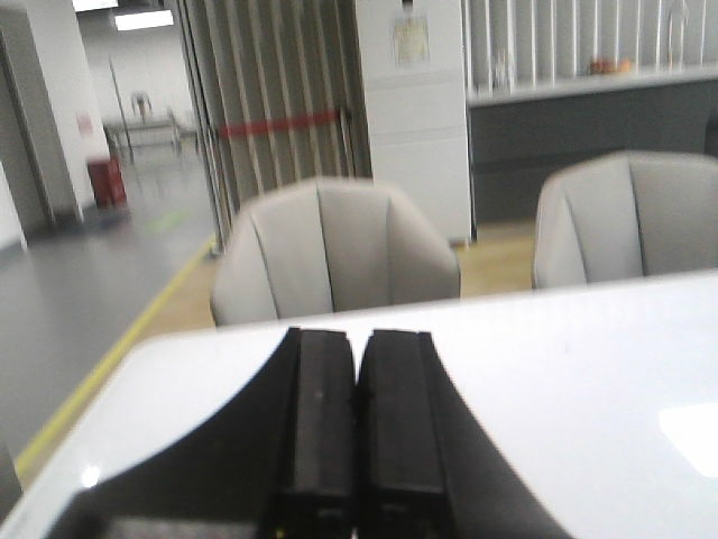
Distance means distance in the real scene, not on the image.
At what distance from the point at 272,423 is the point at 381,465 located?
0.017 meters

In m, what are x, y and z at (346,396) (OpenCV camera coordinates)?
(-0.002, 0.025, 0.092)

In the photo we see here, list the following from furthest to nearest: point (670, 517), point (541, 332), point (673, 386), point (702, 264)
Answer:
1. point (702, 264)
2. point (541, 332)
3. point (673, 386)
4. point (670, 517)

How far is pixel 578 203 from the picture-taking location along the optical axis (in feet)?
3.446

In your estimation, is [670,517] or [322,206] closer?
[670,517]

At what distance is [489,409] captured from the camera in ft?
2.009

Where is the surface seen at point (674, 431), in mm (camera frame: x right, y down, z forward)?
(309, 184, 545)

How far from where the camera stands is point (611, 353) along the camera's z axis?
69.3 cm

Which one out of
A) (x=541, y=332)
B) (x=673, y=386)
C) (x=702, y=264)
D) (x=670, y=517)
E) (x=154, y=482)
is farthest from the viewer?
(x=702, y=264)

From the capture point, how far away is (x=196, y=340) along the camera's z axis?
2.774 feet

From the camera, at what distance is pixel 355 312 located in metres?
1.159

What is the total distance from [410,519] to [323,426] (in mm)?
19

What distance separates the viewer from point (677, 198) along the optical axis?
104.3 cm

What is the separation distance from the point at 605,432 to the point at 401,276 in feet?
1.952

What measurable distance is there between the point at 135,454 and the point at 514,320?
522 mm

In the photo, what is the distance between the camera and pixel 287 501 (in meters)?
0.071

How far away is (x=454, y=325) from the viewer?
806mm

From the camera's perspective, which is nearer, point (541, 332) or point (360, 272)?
point (541, 332)

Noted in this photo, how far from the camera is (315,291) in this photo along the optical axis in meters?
1.150

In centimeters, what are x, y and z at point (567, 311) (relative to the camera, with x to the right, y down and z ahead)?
(30.3, 9.8, 81.0)

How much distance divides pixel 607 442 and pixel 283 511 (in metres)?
0.556

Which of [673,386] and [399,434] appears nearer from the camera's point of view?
[399,434]

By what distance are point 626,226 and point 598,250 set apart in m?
0.077
